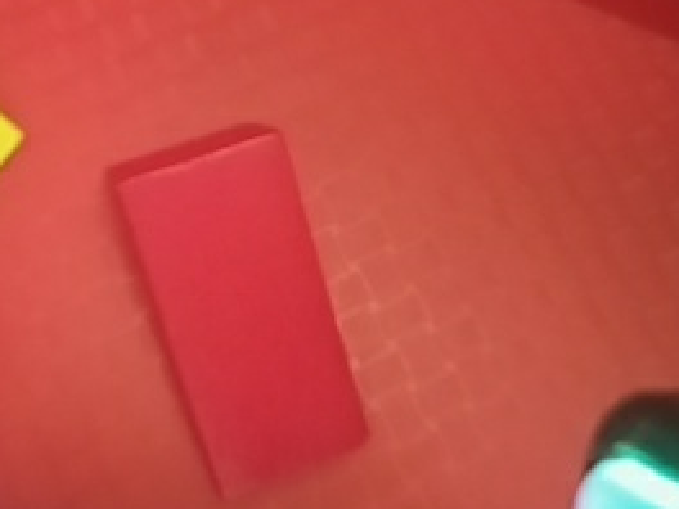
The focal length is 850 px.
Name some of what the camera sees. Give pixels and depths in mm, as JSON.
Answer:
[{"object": "red rectangle", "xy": [237, 307], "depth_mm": 143}]

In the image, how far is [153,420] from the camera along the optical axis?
152 mm

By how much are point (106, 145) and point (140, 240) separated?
2.9 cm

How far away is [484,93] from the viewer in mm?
171

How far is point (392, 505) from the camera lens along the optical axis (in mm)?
157

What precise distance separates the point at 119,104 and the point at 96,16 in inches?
0.72

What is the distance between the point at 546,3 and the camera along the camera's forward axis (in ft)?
0.57

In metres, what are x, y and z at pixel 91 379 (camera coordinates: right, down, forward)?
(-0.045, 0.023, 0.151)

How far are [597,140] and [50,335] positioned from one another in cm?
11.3

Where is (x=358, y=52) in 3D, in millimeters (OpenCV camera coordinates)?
(4, -40, 168)

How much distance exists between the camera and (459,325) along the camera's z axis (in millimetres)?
164

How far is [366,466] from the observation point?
0.16 metres

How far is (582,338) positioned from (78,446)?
0.317ft

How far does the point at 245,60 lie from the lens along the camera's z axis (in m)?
0.16

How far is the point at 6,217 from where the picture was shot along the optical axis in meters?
0.15
